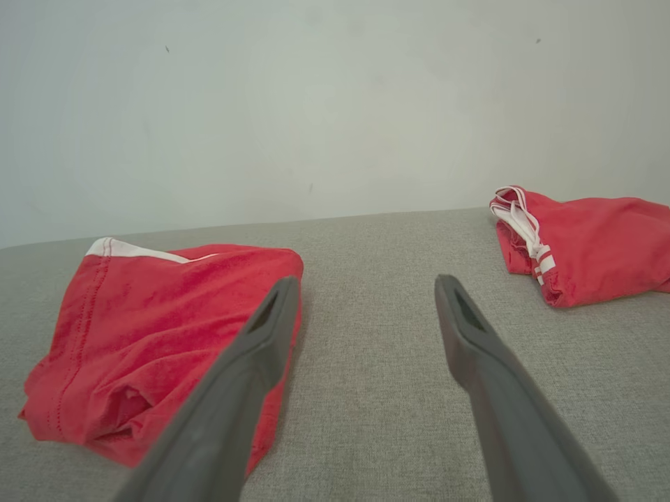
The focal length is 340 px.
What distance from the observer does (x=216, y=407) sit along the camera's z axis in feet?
0.218

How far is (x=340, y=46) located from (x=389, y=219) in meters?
0.290

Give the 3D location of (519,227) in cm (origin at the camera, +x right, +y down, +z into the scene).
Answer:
(18.4, -2.4, 32.5)

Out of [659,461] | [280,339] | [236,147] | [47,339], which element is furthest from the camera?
[236,147]

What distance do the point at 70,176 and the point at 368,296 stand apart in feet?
2.285

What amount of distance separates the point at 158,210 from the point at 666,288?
0.779m

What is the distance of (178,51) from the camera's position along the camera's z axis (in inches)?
23.16

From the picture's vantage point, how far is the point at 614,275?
24.0 centimetres

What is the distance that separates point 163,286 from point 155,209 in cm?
52.4

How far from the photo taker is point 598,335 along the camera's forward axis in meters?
0.219

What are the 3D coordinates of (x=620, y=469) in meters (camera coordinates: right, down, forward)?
(0.144, 0.111, 0.146)

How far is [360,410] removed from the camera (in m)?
0.202

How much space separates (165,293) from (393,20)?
19.59 inches

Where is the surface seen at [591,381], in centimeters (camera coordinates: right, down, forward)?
(16.1, 8.2, 19.1)

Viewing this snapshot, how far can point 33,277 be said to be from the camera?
0.419 meters

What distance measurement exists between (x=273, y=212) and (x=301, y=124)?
0.560 ft

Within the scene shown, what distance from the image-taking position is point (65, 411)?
19.5 centimetres

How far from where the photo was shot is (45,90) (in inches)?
25.62

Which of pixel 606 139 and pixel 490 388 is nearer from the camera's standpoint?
pixel 490 388

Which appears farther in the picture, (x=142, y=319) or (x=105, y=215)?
(x=105, y=215)

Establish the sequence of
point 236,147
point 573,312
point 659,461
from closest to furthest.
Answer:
1. point 659,461
2. point 573,312
3. point 236,147

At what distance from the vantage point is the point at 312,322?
275 mm

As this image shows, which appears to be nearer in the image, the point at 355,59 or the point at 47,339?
the point at 47,339
